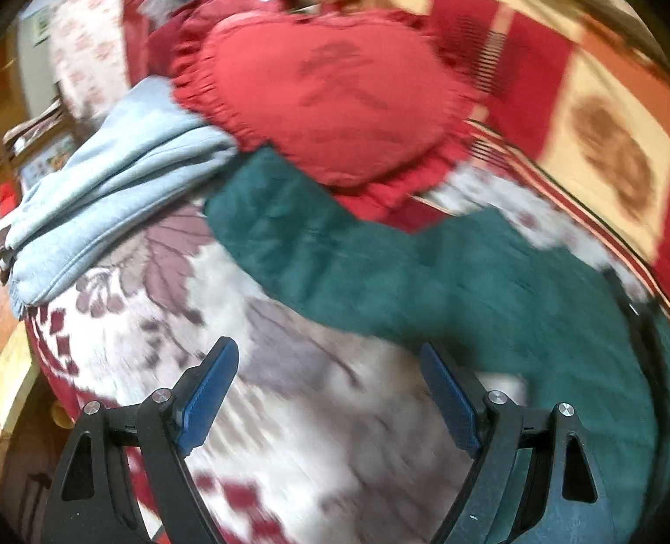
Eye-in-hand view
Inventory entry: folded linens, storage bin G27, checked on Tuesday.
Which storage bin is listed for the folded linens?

The folded linens are listed in storage bin G27.

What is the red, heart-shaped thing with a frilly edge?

A pillow

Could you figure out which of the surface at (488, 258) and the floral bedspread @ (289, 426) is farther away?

surface at (488, 258)

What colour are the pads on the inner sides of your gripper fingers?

The pads are blue.

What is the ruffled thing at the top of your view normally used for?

Resting your head or decorating a bed

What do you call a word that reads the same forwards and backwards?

A word that reads the same both ways is called a palindrome.

